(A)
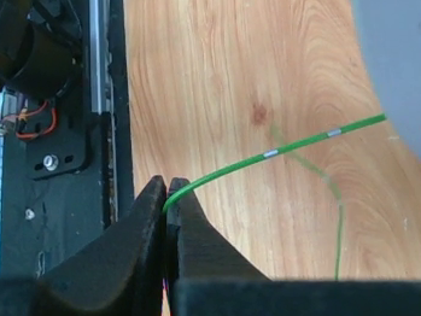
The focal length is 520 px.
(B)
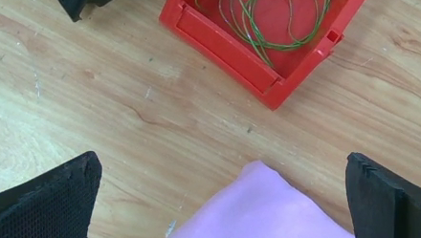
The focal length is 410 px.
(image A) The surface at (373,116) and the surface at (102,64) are 24.7 cm apart.
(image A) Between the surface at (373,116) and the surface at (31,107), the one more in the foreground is the surface at (373,116).
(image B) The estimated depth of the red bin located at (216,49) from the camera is 32.6 cm.
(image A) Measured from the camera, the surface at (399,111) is 8.9 cm away.
